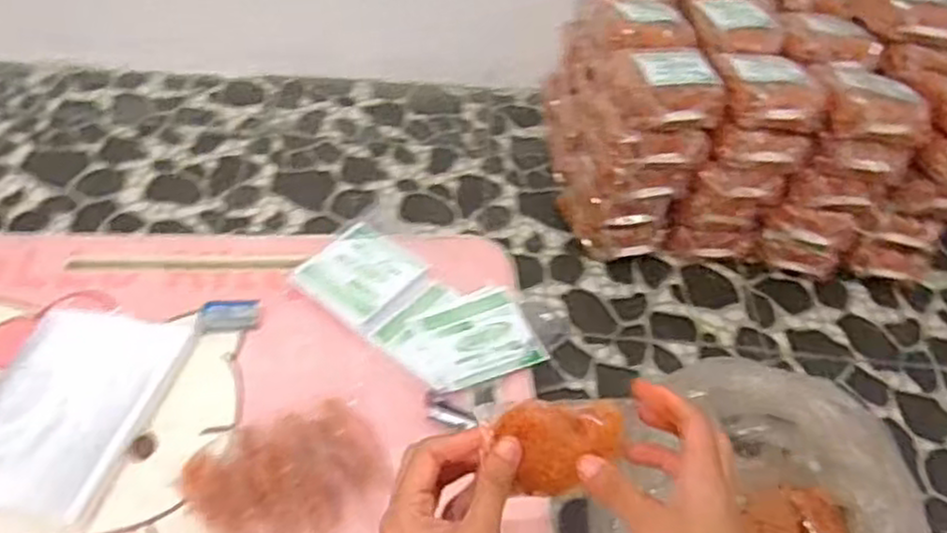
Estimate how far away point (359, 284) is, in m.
0.711
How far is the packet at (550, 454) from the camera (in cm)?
37.8
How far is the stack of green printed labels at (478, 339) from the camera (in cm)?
67.9
